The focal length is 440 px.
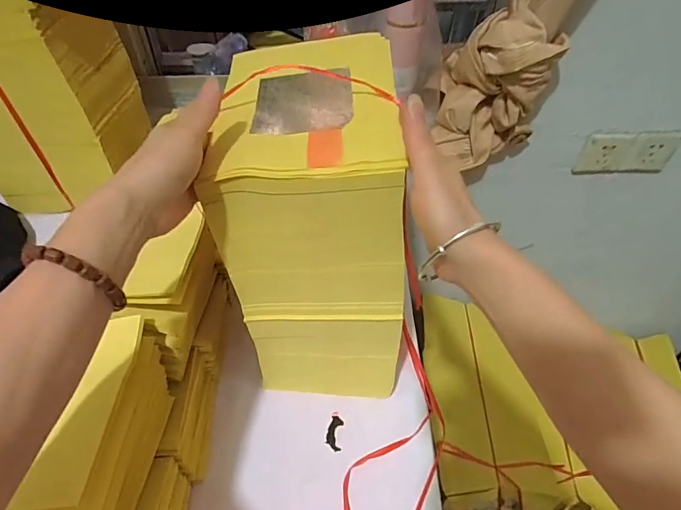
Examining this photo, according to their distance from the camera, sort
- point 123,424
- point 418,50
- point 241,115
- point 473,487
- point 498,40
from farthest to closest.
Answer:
point 473,487, point 418,50, point 498,40, point 241,115, point 123,424

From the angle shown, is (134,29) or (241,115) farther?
(134,29)

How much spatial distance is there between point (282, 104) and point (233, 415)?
1.159ft

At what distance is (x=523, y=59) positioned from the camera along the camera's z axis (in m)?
0.659

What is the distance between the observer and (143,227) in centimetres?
27.2

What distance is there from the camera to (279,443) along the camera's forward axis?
0.494 m

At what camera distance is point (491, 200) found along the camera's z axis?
1521 millimetres

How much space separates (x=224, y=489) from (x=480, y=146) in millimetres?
700

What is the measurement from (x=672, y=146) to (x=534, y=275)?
0.812m

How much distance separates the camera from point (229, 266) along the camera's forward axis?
392mm

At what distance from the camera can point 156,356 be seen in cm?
40.4

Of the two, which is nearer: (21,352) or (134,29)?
(21,352)

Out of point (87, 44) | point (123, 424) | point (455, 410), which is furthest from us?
point (455, 410)

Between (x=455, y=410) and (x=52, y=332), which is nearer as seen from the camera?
(x=52, y=332)

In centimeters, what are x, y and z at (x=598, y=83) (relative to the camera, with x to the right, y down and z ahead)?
(80.5, -53.9, 142.1)

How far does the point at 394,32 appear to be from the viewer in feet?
2.399

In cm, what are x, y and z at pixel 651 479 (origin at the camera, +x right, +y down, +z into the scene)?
(15.6, 11.3, 22.9)

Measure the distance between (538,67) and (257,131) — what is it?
0.514m

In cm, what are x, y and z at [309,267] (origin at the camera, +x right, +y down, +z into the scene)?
(-3.0, 1.1, 40.5)

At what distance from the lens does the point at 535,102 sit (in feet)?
2.485

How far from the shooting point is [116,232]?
25.5 centimetres

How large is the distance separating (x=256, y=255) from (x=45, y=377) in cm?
20.2

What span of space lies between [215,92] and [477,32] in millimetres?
588
